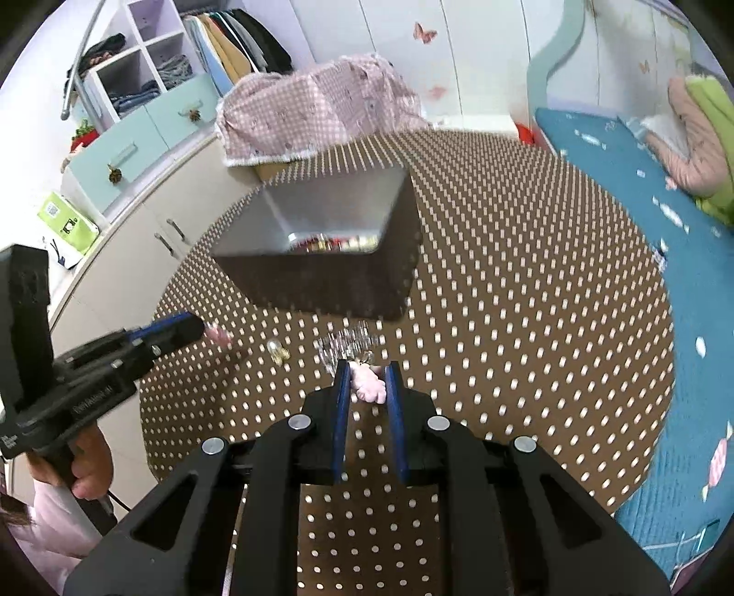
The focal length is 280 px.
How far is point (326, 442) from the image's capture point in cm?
7.3

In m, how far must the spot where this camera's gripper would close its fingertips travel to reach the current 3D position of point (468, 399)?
0.065

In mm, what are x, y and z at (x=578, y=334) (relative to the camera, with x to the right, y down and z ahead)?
(142, 24, 150)

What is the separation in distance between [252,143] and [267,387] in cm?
109.7

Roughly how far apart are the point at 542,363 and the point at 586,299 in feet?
0.215

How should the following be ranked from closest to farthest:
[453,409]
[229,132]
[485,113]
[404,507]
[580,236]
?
[404,507] → [453,409] → [580,236] → [229,132] → [485,113]

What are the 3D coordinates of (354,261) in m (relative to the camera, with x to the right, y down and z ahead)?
(-0.007, -0.021, 0.154)

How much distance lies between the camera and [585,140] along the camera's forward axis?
2.502 ft

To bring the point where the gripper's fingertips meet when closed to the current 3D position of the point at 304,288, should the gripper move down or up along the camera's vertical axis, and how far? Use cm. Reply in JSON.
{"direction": "up", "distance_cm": 4.4}

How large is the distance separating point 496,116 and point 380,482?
5.260ft

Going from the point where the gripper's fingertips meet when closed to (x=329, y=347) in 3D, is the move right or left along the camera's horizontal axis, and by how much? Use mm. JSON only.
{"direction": "left", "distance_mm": 27}

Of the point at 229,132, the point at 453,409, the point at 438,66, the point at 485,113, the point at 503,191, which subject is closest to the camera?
the point at 453,409

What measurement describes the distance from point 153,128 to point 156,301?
66.2 centimetres

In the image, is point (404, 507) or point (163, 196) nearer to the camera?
point (404, 507)

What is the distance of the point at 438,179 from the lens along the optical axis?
0.295 meters

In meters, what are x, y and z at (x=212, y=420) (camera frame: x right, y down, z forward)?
(-0.121, 0.096, 0.184)

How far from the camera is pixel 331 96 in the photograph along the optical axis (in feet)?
2.582

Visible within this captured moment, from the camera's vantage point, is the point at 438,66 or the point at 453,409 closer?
the point at 453,409

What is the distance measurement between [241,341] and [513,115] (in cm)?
162.2

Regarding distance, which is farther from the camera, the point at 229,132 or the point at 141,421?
the point at 229,132

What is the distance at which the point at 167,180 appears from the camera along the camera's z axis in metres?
0.746

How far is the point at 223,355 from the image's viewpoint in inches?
8.76

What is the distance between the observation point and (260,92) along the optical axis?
87.1 cm

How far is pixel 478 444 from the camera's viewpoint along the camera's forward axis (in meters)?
0.067

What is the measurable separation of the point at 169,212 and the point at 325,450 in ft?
3.401

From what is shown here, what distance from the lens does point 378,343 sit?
0.190 m

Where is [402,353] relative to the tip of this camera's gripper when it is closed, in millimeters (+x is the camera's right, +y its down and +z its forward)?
(22, -1, 54)
